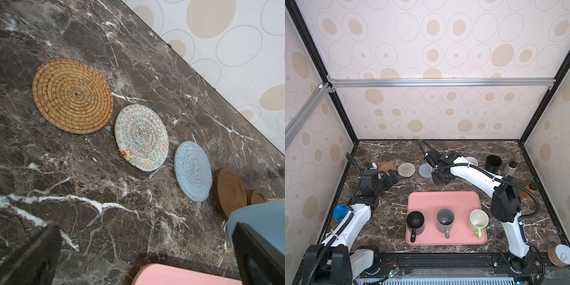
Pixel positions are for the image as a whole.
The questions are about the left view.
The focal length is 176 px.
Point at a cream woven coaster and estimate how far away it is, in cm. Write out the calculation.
Position in the image: (141, 138)
Edge pixels: (129, 105), (154, 170)
Size in pixels = sqrt((154 - 129)**2 + (170 - 105)**2) = 70 px
Physical size ~ 10.7 cm
Depth = focal length * physical size / size in pixels = 176 * 10.7 / 70 = 26.9 cm
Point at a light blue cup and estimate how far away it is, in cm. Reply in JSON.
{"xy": [278, 230], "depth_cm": 21.8}
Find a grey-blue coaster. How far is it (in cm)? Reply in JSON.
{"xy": [193, 171], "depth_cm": 33.6}
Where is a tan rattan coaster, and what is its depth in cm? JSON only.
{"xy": [73, 95], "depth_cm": 24.0}
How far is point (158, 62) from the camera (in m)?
0.386
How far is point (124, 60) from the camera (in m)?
0.326
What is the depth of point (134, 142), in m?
0.275
